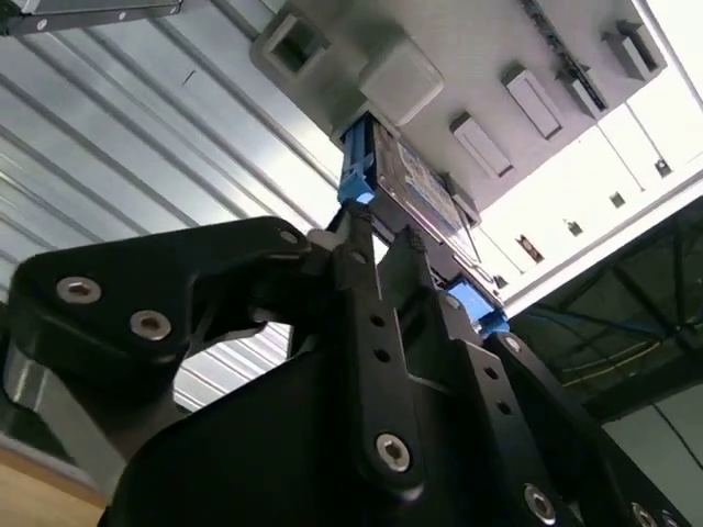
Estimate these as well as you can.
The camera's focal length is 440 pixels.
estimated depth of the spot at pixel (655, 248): 50.0 in
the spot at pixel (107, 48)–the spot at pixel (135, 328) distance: 13.1 in
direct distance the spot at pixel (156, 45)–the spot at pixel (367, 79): 8.3 in
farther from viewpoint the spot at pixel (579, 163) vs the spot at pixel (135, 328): the spot at pixel (579, 163)
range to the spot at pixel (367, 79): 7.3 in
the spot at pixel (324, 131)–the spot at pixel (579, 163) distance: 8.2 in
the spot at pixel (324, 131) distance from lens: 13.3 in
